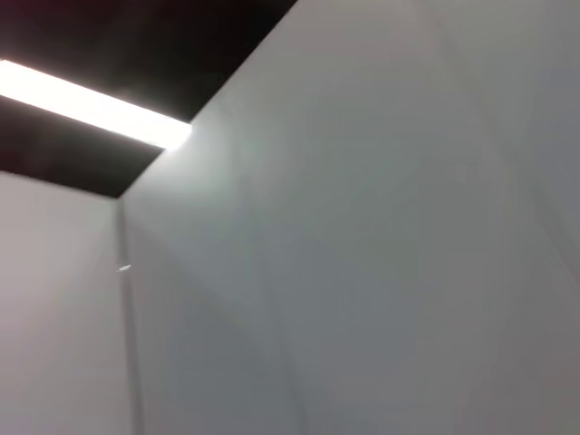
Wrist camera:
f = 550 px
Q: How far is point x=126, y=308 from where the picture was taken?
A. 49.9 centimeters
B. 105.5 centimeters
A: B
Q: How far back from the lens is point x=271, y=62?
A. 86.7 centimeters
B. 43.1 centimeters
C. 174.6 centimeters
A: A
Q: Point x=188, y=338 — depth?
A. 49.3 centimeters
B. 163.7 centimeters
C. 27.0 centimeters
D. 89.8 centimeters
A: D
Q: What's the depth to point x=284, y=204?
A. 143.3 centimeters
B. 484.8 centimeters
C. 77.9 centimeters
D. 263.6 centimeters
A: C
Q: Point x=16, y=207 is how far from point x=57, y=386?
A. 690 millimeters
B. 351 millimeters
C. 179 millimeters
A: B
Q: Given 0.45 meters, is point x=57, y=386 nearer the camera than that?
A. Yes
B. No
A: B
